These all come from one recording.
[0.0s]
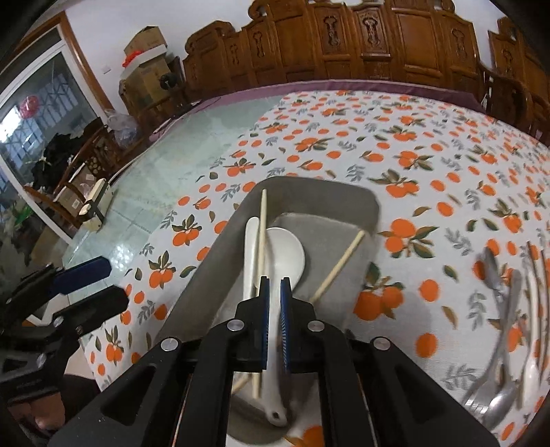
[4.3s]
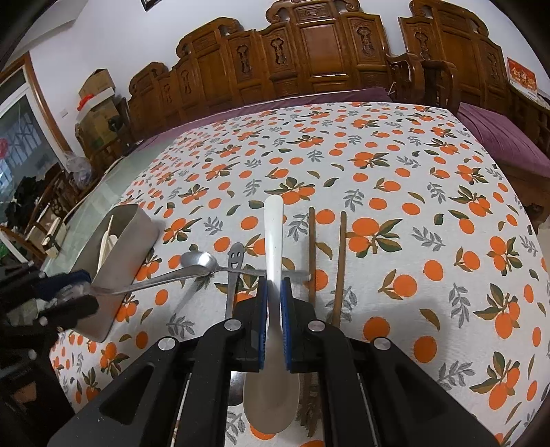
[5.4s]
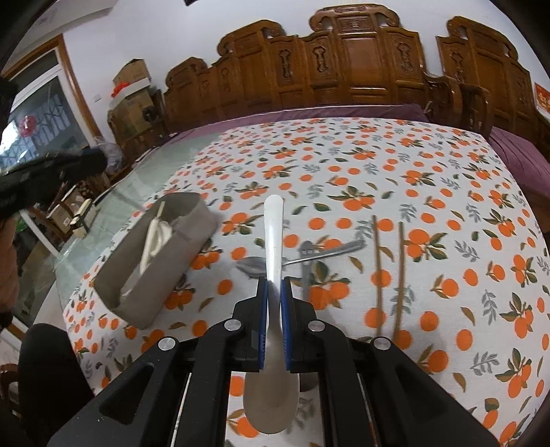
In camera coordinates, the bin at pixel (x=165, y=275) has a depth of 0.238 m.
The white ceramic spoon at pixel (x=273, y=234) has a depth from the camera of 0.139 m.
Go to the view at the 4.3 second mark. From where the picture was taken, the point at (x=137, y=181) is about 0.493 m away.
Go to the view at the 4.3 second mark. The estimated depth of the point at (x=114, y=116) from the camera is 1.273 m.
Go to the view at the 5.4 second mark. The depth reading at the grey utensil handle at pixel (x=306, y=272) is 0.220 m.
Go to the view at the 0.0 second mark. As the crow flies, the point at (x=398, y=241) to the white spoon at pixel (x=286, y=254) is 0.111 m.
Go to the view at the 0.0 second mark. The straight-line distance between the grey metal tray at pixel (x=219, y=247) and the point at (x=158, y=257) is 0.151 m.
